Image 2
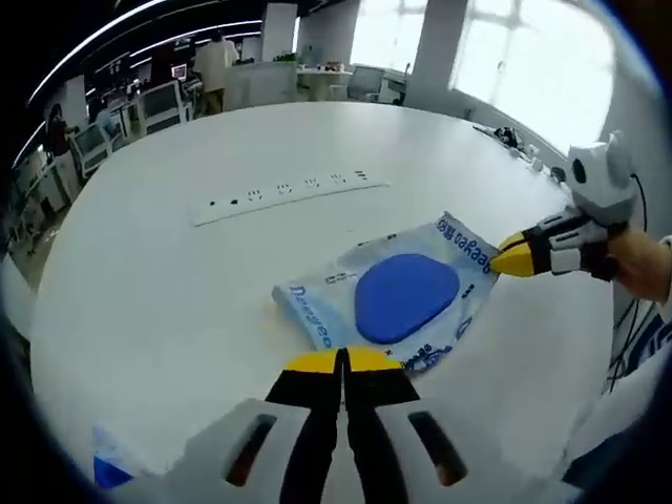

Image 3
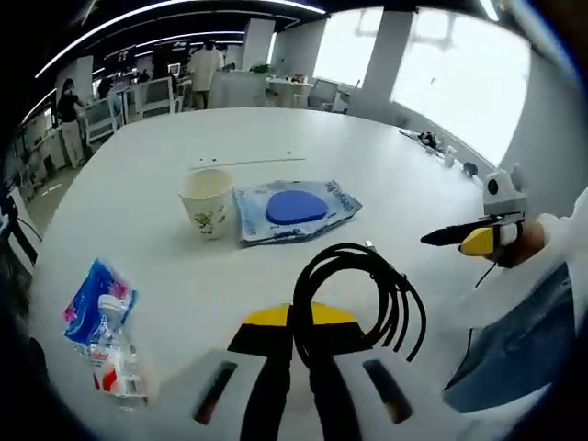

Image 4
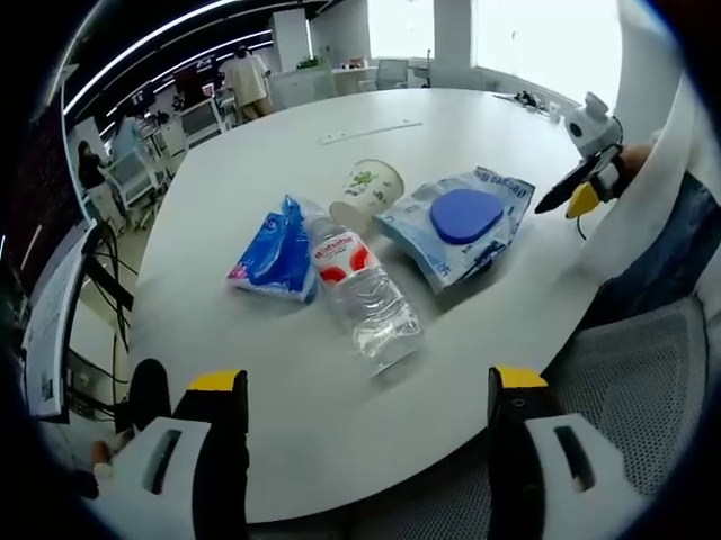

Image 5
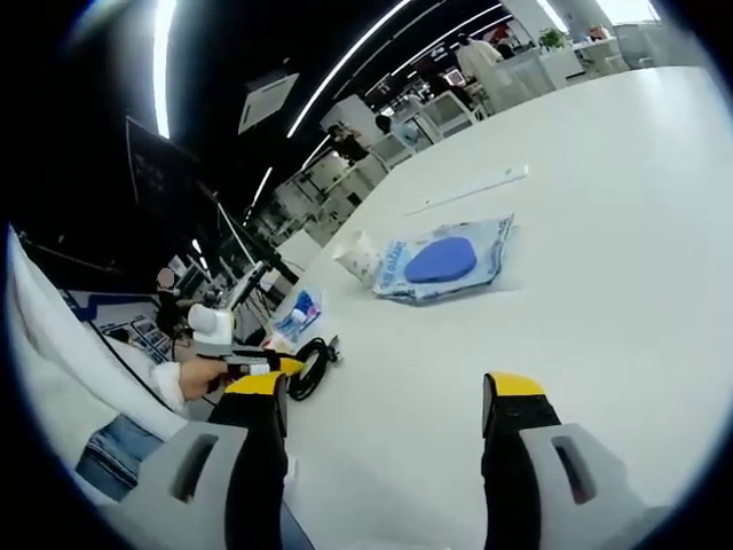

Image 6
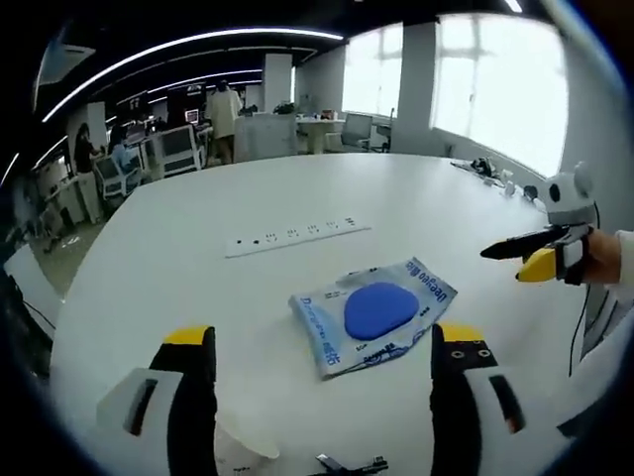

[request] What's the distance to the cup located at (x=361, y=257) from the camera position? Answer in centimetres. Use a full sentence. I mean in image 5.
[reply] From the look of it, the cup located at (x=361, y=257) is 38.4 centimeters from the camera.
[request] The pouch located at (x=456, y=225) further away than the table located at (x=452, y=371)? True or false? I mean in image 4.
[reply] true
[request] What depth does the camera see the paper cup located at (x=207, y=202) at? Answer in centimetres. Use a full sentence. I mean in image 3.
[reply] The distance from the camera to the paper cup located at (x=207, y=202) is 20.8 centimeters.
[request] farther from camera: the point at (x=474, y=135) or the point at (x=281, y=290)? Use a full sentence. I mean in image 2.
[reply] Of the point at (x=474, y=135) and the point at (x=281, y=290), the one with the larger depth is the point at (x=474, y=135).
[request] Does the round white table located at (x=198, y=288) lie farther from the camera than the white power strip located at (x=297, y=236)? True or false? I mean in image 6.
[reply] false
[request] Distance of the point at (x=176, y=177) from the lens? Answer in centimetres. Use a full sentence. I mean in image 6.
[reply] The distance from the camera to the point at (x=176, y=177) is 69.1 centimeters.
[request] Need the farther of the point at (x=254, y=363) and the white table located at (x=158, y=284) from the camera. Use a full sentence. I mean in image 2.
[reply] Given the point at (x=254, y=363) and the white table located at (x=158, y=284), the farther one from the lens is the white table located at (x=158, y=284).
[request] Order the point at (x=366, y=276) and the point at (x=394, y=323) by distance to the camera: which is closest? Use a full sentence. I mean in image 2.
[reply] Looking at the point at (x=366, y=276) and the point at (x=394, y=323), the camera sits closer to the point at (x=394, y=323).
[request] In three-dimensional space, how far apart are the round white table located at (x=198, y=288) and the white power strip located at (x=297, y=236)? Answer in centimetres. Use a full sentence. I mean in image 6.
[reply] Taking depth into account, the round white table located at (x=198, y=288) and the white power strip located at (x=297, y=236) are 20.3 centimeters apart.
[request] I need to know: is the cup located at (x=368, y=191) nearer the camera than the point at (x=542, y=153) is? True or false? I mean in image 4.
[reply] true
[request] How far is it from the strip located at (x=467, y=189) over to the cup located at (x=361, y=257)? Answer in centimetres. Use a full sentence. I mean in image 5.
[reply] The distance separating the strip located at (x=467, y=189) and the cup located at (x=361, y=257) is roughly 25.0 centimeters.
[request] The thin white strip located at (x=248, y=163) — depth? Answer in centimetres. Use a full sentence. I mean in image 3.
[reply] In camera coordinates, the thin white strip located at (x=248, y=163) has a depth of 43.2 centimeters.
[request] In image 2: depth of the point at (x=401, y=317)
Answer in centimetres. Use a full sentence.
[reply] The picture puts the point at (x=401, y=317) at a depth of 17.5 centimeters.
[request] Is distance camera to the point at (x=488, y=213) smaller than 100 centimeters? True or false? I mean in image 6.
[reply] true
